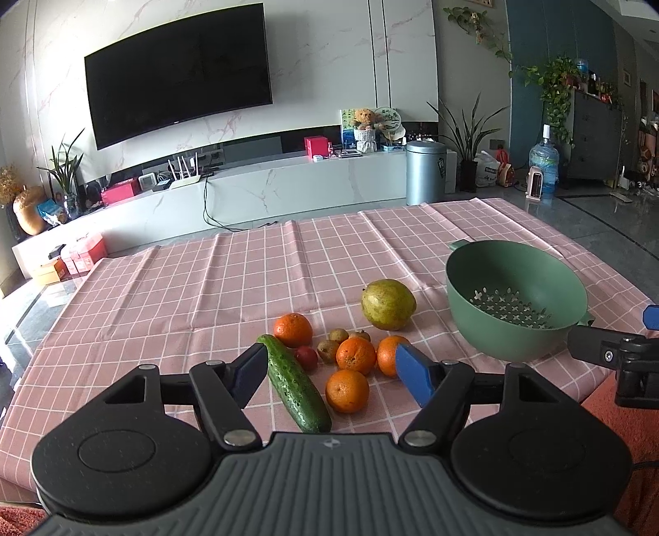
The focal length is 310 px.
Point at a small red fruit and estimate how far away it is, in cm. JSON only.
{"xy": [307, 358], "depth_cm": 34.0}
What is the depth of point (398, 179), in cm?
190.6
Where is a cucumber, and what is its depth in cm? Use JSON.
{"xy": [297, 386], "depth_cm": 28.6}
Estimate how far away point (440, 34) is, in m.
1.645
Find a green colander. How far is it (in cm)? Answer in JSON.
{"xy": [466, 313], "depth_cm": 30.6}
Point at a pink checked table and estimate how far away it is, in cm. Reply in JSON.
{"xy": [173, 297], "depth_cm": 49.2}
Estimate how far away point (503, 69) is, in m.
1.822
